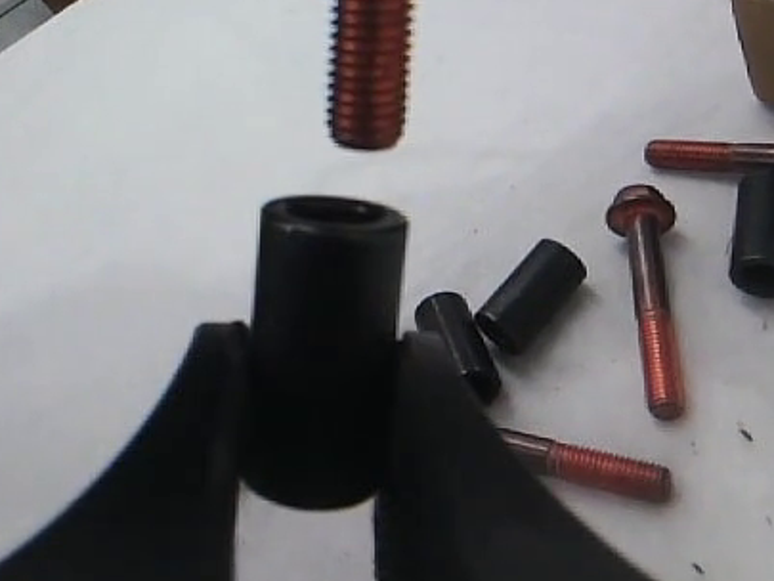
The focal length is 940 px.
What is the distance between the camera and the sleeve at (327, 346)?
10.8 cm
Please tell me how long the sleeve at (327, 346) is.
3.7 cm
Width of the sleeve at (327, 346) please.
1.7 cm
